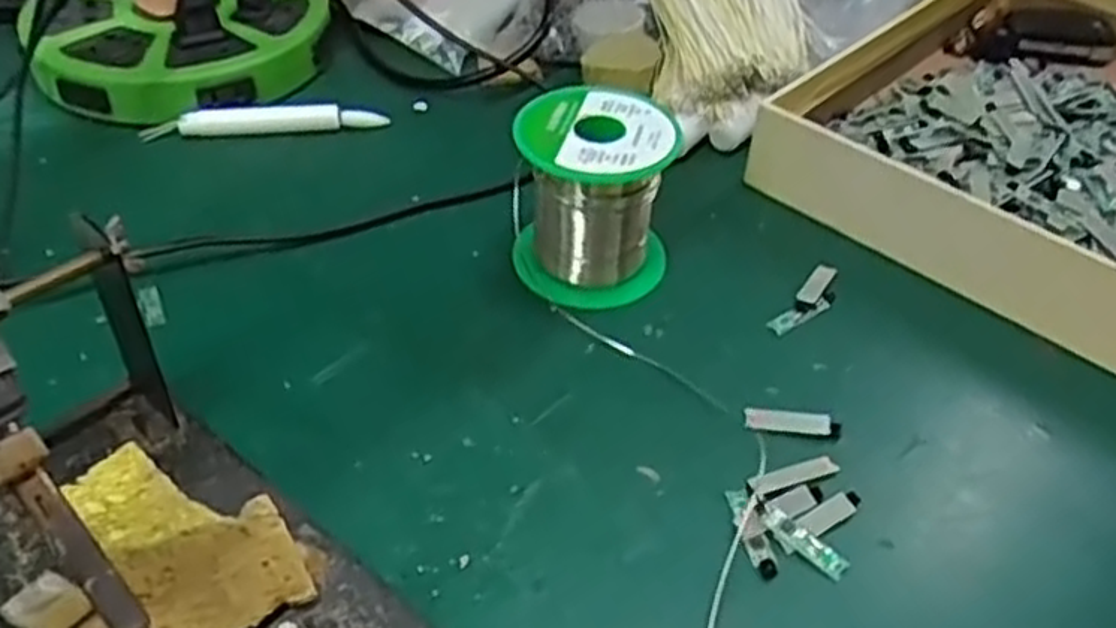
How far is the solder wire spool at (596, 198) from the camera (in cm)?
44.2
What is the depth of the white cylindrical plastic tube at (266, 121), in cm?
52.2
